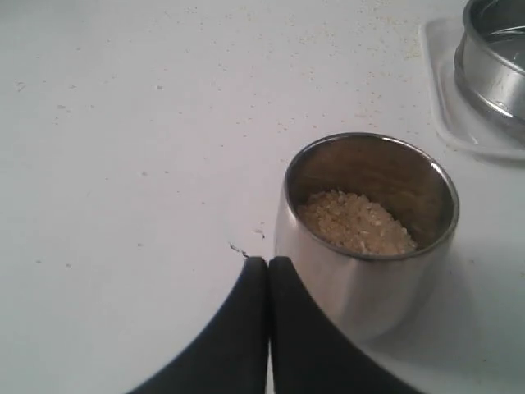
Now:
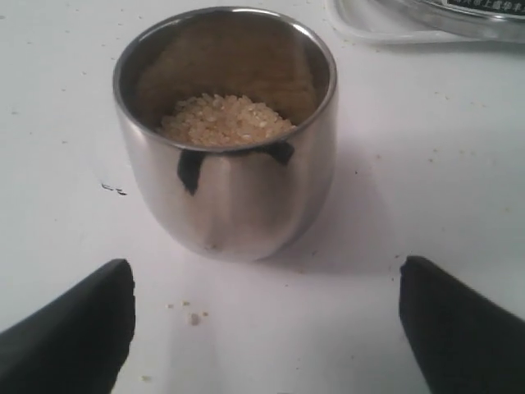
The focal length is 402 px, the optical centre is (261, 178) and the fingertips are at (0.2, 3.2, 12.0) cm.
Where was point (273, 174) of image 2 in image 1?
[390, 281]
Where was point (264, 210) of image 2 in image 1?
[375, 305]
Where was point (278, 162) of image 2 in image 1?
[397, 273]
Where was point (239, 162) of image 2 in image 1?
[366, 265]
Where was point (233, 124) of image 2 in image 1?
[353, 219]
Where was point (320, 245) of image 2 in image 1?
[412, 337]
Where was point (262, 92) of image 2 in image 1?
[377, 193]
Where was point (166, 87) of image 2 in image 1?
[304, 181]
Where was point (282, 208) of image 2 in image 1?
[389, 307]
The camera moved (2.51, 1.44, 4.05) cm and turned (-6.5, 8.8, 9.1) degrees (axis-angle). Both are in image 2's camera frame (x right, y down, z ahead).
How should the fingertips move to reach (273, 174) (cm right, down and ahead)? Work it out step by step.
Same point in image 1: (390, 281)
Lens distortion: small
With the camera's turn undone = (390, 281) rotated by (6.5, -8.8, -9.1) degrees = (333, 215)
Parallax in x = 333 - 273 = 60 px
Pixels from centre = 333 - 261 = 72 px
Depth = (focal length * move right - pixels from centre * move ahead) / parallax = (402 * 2.51 - 72 * 4.05) / 60 = (1009.02 - 291.6) / 60 = 717.42 / 60 = 12.0 cm
Right of the camera = (x - centre x) * depth / focal length = (273 - 261) * 12.0 / 402 = 0.4 cm
Down from the camera = (y - centre y) * depth / focal length = (174 - 178) * 12.0 / 402 = -0.1 cm
From the fingertips = (right, down, depth) - fingertips = (0.4, -0.1, 12.0) - (0.2, 3.2, 12.0) = (0.2, -3.3, 0.0) cm
Would the fingertips close on that exact spot? no
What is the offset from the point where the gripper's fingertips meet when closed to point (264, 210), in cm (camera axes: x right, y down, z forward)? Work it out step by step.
Same point in image 1: (375, 305)
Lens distortion: small
With the camera's turn undone = (375, 305) rotated by (6.5, -8.8, -9.1) degrees = (323, 240)
Parallax in x = 323 - 264 = 59 px
Pixels from centre = 323 - 261 = 62 px
Depth = (focal length * move right - pixels from centre * move ahead) / parallax = (402 * 2.51 - 62 * 4.05) / 59 = (1009.02 - 251.1) / 59 = 757.92 / 59 = 12.8 cm
Right of the camera = (x - centre x) * depth / focal length = (264 - 261) * 12.8 / 402 = 0.1 cm
Down from the camera = (y - centre y) * depth / focal length = (210 - 178) * 12.8 / 402 = 1.0 cm
From the fingertips = (right, down, depth) - fingertips = (0.1, 1.0, 12.8) - (0.2, 3.2, 12.0) = (-0.1, -2.2, 0.8) cm
Would the fingertips close on that exact spot? no
